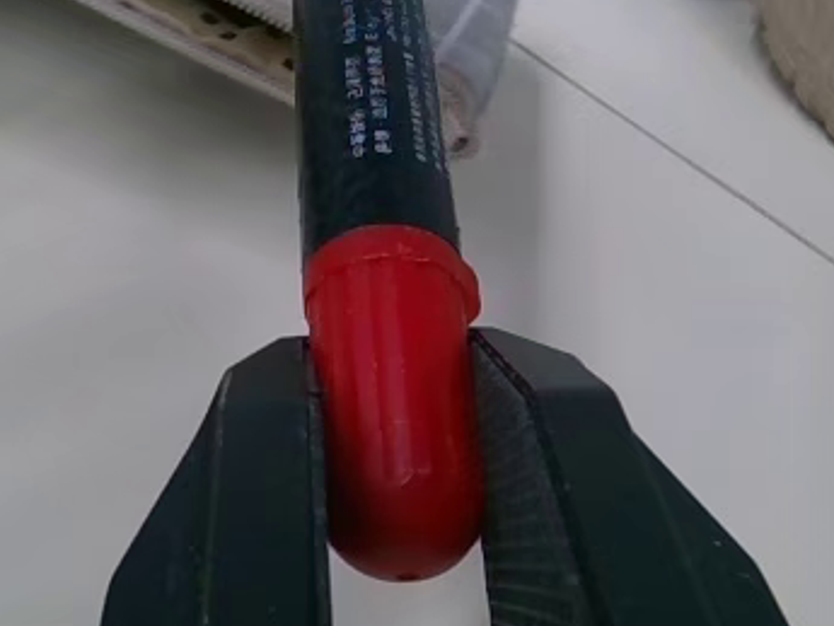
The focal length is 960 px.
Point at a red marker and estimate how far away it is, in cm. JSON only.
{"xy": [392, 300], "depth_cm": 9.5}
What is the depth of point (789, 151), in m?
0.29
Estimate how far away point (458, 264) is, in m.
0.10
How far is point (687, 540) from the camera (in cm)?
6.5
